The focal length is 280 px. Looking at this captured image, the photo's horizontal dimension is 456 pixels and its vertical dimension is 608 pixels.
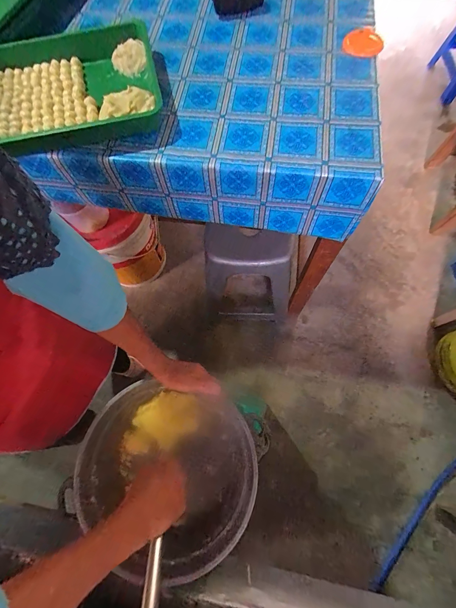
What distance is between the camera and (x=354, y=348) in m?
1.081

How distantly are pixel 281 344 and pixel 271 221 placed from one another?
0.632 m

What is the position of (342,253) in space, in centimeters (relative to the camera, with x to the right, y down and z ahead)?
(53.0, -23.4, 127.7)

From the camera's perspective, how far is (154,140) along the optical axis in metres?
0.493

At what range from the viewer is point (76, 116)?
50.9 centimetres

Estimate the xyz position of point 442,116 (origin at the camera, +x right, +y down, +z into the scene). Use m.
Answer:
(1.006, -0.880, 1.299)

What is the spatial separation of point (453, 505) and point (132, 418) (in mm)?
1070

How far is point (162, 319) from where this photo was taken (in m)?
1.164

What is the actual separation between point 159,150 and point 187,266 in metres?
0.715

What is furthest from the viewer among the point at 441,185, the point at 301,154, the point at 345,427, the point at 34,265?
the point at 441,185

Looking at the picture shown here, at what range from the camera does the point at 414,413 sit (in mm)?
1011

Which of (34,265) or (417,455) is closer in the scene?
(34,265)

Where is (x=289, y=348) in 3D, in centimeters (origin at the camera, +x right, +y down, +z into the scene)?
(24.6, 17.6, 109.9)

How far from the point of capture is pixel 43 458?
1044 millimetres

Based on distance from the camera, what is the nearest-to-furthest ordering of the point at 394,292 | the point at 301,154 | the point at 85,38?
the point at 301,154
the point at 85,38
the point at 394,292

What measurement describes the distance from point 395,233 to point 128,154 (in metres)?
1.195

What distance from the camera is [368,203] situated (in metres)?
0.492

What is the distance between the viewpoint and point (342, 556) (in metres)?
0.849

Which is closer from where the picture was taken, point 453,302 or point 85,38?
point 85,38

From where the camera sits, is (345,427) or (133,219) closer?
(133,219)

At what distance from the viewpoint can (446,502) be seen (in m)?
0.908

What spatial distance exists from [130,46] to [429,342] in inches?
51.20

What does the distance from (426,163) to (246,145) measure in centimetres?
119.6
